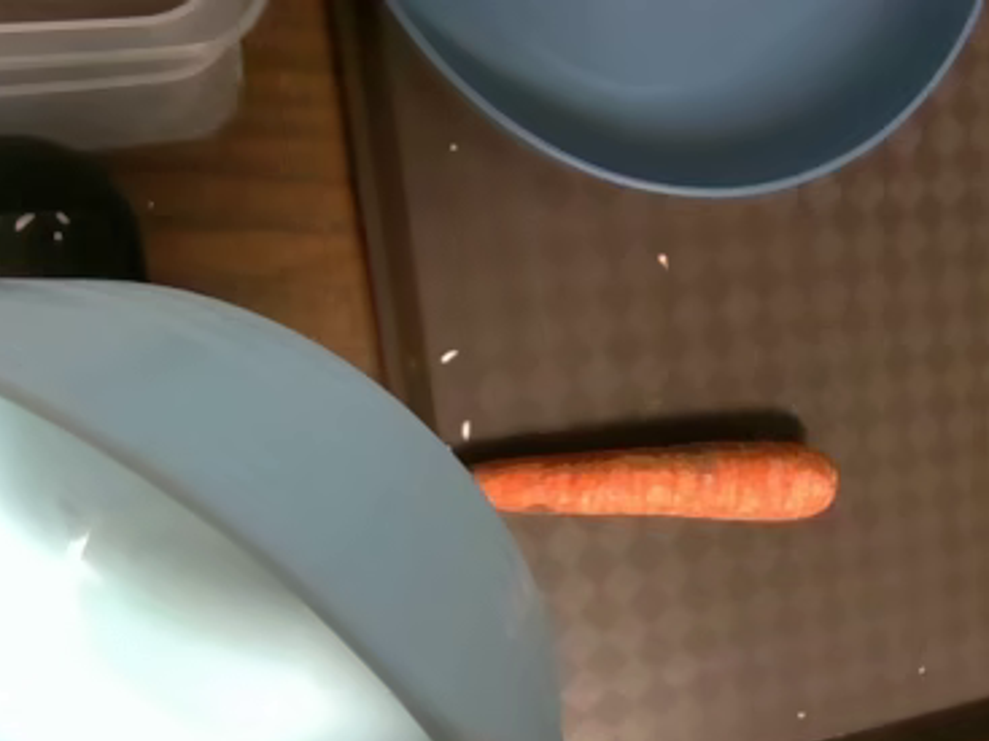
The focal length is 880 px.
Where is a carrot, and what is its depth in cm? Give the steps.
Position in the image: (745, 483)
Endpoints: (656, 448), (656, 516)
Size in pixels = 516 - 448 = 68 px
Actual size ≈ 2.2 cm
Distance from the camera = focal length * actual size / size in pixels = 880 * 2.2 / 68 = 28.5 cm
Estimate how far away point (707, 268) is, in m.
0.30
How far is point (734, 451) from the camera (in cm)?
28.7
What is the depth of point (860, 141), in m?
0.25
